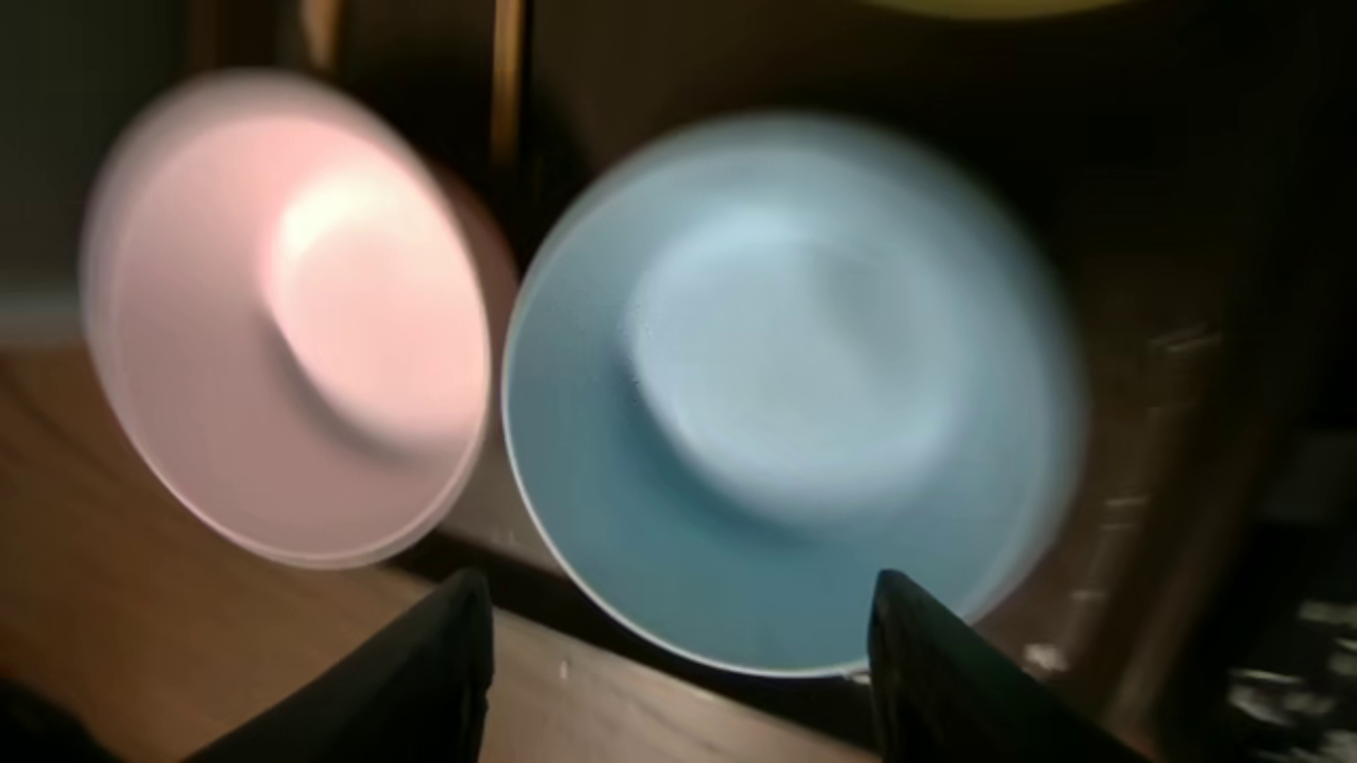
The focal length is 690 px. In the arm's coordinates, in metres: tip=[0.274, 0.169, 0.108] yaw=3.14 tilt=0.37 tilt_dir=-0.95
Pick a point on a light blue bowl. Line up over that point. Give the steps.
Light blue bowl: at (794, 393)
Going straight down, the gripper lands at: (759, 449)
Error right in the picture ≈ 0.010 m
Error up in the picture ≈ 0.017 m
Picture right, in the arm's axes = (cos(yaw), sin(yaw)) = (cos(3.14), sin(3.14)) = (-1.000, 0.002)
Picture up, in the arm's axes = (-sin(yaw), cos(yaw)) = (-0.002, -1.000)
Move = error right × picture right + error up × picture up = 0.010 × (-1.000, 0.002) + 0.017 × (-0.002, -1.000) = (-0.010, -0.017) m
Goal = tip + move = (0.274, 0.169) + (-0.010, -0.017) = (0.264, 0.152) m
Length of the move = √((-0.010)² + (-0.017)²) = 0.01972 m
Lined up before moving (within 0.02 m)? 0.01972 < 0.02, so yes
